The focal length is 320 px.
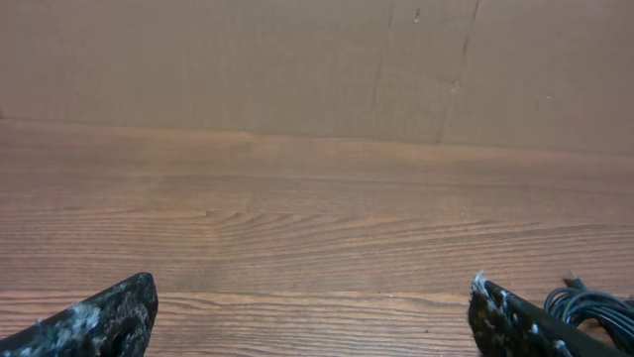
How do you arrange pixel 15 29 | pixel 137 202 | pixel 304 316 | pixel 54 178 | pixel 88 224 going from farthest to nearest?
1. pixel 15 29
2. pixel 54 178
3. pixel 137 202
4. pixel 88 224
5. pixel 304 316

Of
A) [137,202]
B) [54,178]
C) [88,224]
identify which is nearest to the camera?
[88,224]

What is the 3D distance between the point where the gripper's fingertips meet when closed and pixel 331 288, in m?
0.225

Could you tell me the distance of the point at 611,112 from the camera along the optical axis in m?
0.643

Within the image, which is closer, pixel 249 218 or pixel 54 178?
pixel 249 218

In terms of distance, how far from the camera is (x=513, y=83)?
0.600m

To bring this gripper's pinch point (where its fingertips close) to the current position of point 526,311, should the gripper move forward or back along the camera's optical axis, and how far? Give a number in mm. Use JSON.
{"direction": "back", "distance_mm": 23}

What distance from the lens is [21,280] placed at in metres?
0.286

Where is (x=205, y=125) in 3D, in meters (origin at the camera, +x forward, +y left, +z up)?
(0.603, 0.211, 0.100)

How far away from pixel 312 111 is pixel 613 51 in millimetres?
559

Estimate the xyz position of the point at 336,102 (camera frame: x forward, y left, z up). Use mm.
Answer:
(596, -34, 141)

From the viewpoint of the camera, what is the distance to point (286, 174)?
1.604 feet

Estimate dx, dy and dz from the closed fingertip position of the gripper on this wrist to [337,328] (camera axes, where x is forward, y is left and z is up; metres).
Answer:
(0.176, -0.017, -0.093)

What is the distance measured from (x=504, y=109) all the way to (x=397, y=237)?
0.418 meters

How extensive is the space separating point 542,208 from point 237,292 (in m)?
0.438

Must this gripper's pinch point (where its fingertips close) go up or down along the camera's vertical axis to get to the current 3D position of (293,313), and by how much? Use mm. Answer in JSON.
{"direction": "down", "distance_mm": 84}

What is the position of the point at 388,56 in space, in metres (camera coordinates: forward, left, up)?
(0.561, -0.124, 0.215)

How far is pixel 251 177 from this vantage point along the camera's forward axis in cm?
47.2

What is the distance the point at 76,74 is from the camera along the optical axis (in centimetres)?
54.6

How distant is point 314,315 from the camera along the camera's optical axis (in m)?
0.280

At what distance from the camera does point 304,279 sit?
0.315m

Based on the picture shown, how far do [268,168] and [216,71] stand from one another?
20.4 centimetres

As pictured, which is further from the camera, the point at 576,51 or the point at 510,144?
the point at 510,144

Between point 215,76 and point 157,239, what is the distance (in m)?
0.324

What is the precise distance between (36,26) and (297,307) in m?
0.601

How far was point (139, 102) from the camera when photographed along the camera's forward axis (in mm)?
575

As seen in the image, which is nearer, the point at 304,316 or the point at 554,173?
the point at 304,316
